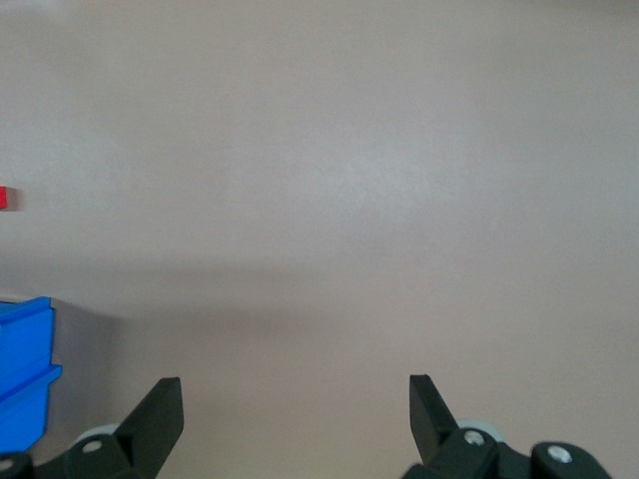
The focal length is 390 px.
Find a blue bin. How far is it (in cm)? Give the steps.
Location: (27, 371)
Edge pixels: (30, 300), (30, 446)
Size in the image = 446 - 300 = 146 px
Real size ≈ 23.9 cm
Distance = focal length × real size / size in the image = 390 × 23.9 / 146 = 63.8 cm
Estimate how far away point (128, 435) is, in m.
0.11
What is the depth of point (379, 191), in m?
0.65
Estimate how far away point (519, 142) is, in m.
0.64
